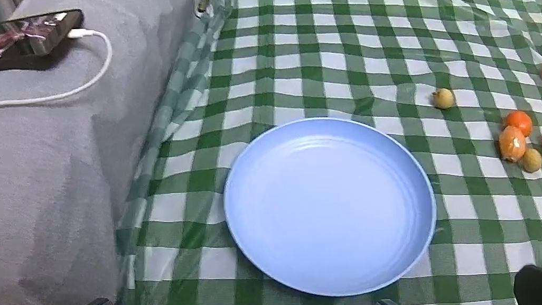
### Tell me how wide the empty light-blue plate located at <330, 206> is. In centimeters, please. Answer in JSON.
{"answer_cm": 19.7}

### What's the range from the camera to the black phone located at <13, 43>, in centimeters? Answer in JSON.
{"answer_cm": 29.4}

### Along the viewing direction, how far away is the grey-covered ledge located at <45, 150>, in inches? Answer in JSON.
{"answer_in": 10.5}

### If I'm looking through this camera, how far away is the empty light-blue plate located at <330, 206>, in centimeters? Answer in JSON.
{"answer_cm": 36.6}

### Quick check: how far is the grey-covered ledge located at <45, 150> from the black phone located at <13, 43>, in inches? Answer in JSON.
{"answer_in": 5.1}

